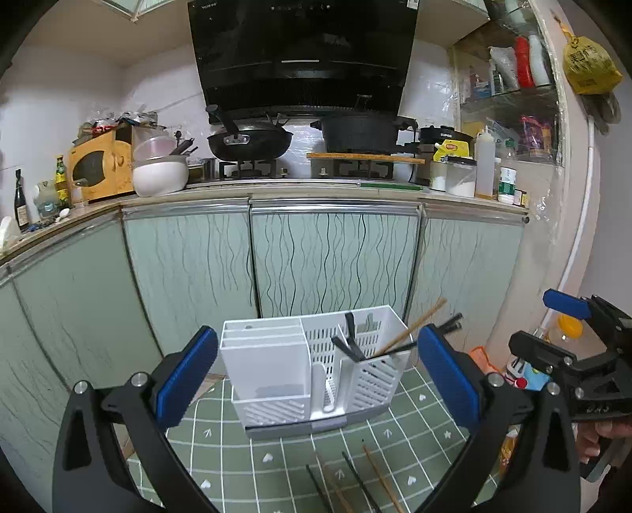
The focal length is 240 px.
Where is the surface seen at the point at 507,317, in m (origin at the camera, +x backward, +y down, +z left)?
(-0.686, 0.211, -0.718)

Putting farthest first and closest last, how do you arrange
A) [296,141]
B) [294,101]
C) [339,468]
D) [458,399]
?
[296,141] → [294,101] → [339,468] → [458,399]

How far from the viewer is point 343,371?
27.6 cm

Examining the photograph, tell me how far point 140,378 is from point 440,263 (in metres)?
0.709

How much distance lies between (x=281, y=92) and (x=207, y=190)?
2.095 ft

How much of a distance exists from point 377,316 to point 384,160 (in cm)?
55.7

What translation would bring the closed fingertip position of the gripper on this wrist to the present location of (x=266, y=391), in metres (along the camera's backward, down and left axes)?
(-0.153, 0.136, 0.065)

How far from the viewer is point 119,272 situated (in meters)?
0.590

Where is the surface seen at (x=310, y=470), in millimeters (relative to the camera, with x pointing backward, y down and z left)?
(-252, 299, 8)

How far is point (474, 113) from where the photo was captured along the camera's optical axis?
82.5 cm

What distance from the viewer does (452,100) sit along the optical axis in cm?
91.7

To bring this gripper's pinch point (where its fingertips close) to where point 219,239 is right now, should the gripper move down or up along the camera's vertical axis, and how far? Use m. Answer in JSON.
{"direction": "up", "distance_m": 0.095}

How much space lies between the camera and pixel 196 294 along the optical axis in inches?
26.95

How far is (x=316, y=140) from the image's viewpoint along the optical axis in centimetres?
104.5

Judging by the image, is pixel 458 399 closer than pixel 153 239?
Yes

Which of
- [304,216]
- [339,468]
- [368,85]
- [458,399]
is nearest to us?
[458,399]

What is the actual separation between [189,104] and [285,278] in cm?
107.3

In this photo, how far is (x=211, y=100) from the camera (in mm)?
853

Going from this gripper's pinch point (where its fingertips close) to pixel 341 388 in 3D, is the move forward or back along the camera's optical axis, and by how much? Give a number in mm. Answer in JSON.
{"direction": "forward", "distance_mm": 161}

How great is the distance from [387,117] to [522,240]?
640 millimetres

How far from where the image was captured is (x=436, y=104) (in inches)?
37.05

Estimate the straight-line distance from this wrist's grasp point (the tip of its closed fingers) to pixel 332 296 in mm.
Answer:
561

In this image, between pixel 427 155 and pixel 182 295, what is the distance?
1023 mm

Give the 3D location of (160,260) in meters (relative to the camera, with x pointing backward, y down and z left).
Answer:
(-0.639, -0.004, 0.478)

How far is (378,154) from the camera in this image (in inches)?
27.68

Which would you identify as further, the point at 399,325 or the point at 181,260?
the point at 181,260

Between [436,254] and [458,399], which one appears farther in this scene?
[436,254]
